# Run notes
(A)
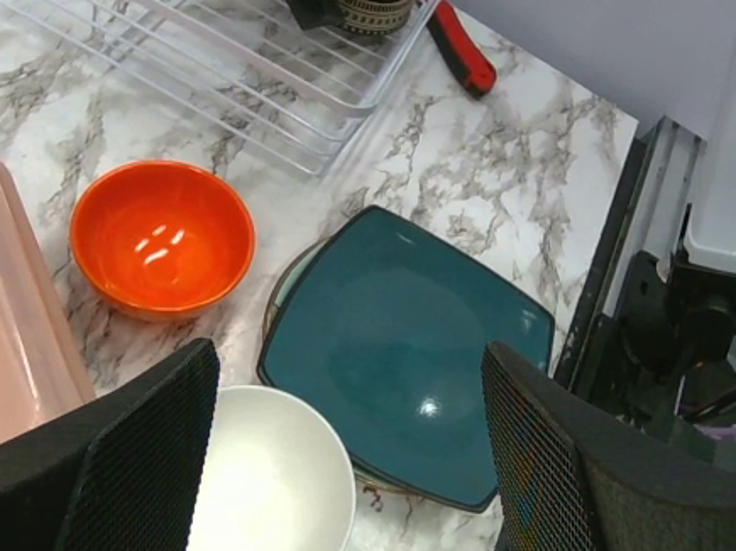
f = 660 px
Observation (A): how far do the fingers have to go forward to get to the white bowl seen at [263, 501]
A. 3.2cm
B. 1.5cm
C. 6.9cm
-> C.
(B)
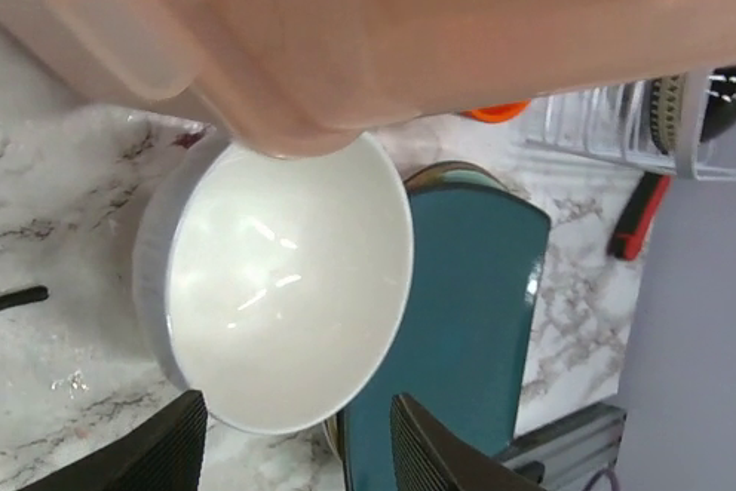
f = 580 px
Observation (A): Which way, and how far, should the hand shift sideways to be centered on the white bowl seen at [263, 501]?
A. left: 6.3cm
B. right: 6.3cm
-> A.
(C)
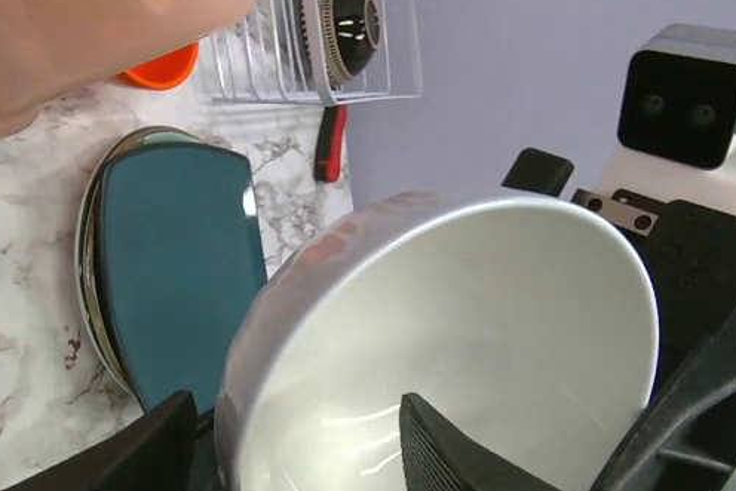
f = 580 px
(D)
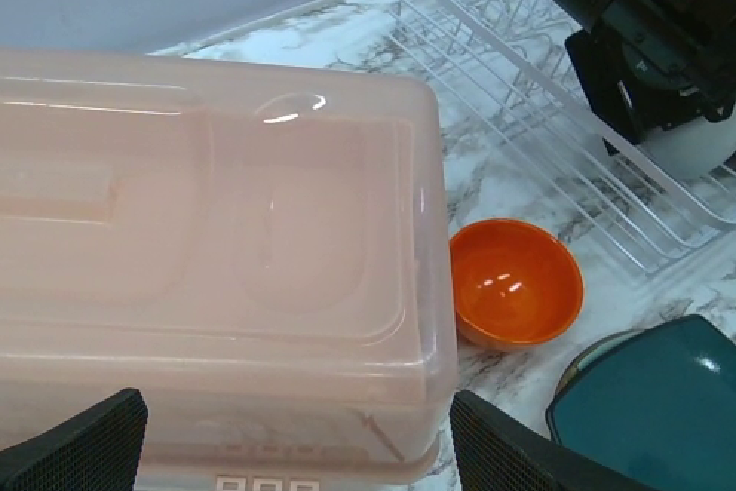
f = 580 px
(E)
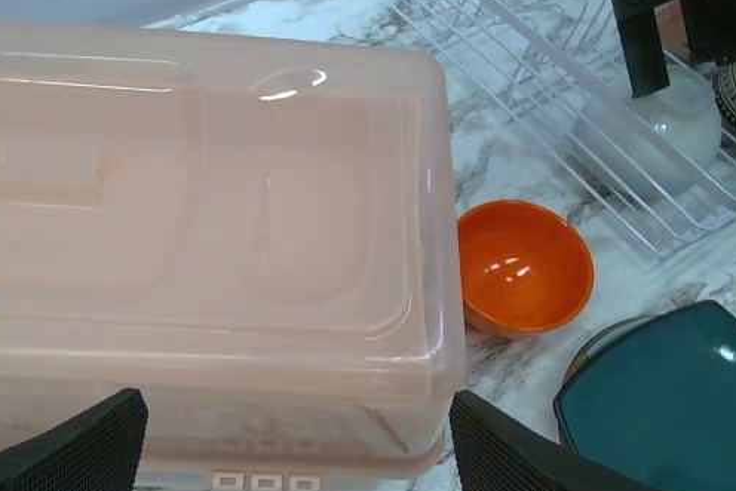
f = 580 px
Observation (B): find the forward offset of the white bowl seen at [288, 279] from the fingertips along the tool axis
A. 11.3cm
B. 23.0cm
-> A.
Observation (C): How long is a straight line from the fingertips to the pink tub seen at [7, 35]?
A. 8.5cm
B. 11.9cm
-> B.
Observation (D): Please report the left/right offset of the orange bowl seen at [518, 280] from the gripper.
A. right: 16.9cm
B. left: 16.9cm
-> A.
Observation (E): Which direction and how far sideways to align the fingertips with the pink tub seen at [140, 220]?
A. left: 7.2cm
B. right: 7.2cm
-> A.
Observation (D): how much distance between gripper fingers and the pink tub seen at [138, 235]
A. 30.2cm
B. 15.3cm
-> B.
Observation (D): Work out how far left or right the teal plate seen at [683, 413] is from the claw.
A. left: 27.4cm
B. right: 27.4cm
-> B.
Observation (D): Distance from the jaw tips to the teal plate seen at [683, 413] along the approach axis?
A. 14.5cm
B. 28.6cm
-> A.
